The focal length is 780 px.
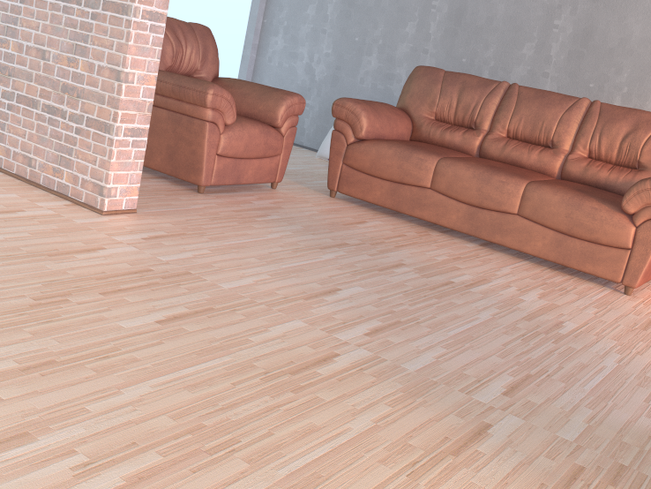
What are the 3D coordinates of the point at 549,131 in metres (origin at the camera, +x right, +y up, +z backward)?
(1.43, 0.72, -5.00)

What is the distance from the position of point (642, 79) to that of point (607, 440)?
404cm

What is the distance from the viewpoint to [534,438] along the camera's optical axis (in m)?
2.22

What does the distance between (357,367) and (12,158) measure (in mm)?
2331

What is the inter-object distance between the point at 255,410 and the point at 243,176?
9.12 feet

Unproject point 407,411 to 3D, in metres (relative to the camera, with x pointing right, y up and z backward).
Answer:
(0.23, -0.47, -2.21)

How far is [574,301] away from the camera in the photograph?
3827 mm

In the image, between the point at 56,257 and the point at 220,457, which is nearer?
the point at 220,457

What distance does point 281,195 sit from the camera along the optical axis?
16.0 ft

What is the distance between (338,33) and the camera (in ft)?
22.9

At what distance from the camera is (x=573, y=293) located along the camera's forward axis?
398cm

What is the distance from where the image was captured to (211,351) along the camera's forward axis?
2.32 metres

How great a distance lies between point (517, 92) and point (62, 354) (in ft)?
12.8

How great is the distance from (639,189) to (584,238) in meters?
0.39

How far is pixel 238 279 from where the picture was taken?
3048 mm

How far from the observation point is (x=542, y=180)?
4.59 metres

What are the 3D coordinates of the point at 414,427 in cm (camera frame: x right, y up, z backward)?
(24, -49, -213)

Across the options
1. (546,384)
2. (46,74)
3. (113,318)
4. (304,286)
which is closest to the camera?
(113,318)

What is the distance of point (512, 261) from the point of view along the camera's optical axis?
4.41 meters

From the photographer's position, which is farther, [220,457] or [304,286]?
[304,286]

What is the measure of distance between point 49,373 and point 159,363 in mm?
306

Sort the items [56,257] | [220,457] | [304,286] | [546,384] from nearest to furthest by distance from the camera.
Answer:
[220,457]
[546,384]
[56,257]
[304,286]

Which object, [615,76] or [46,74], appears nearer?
[46,74]
